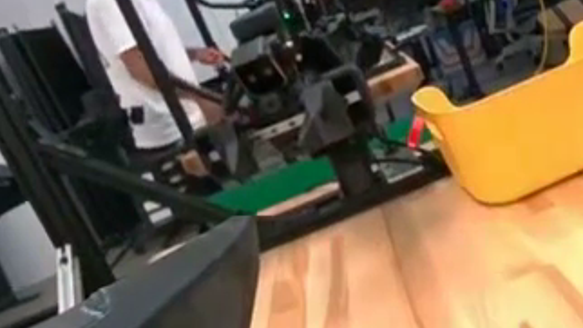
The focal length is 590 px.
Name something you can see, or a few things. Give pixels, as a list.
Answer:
- person [160,28]

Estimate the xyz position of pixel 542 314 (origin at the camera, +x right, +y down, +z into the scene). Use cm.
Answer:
(18.0, 10.9, 40.4)

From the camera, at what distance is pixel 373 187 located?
766mm

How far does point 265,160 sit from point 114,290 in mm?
553

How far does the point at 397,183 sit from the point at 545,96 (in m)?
0.257

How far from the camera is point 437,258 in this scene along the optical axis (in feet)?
1.829

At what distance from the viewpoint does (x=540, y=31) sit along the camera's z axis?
14.673 ft

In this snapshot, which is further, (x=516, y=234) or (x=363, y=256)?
(x=363, y=256)

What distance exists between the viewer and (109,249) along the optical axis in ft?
2.825

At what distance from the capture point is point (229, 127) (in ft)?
1.950

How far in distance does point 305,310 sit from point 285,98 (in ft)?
0.685

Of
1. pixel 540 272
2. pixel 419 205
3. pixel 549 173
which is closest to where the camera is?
pixel 540 272

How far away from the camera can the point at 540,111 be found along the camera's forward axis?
54.8 cm

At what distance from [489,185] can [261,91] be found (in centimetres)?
25.2

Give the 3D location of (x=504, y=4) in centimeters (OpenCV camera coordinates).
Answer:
(169.4, -127.7, 447.4)

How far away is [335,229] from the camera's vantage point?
0.750 meters

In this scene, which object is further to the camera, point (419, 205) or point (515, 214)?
point (419, 205)

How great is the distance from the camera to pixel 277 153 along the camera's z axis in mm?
624
